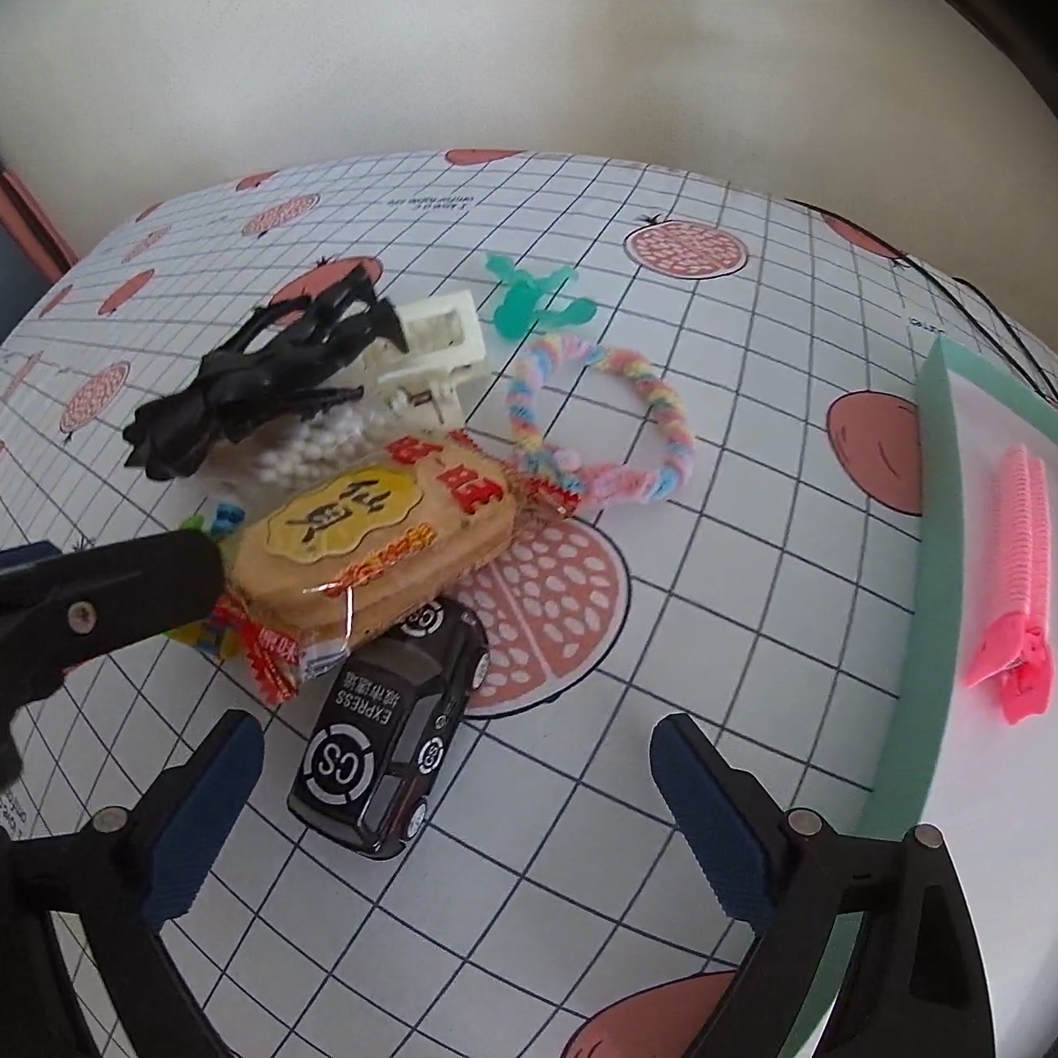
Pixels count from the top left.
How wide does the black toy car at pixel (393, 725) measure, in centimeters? About 3.0 centimeters.
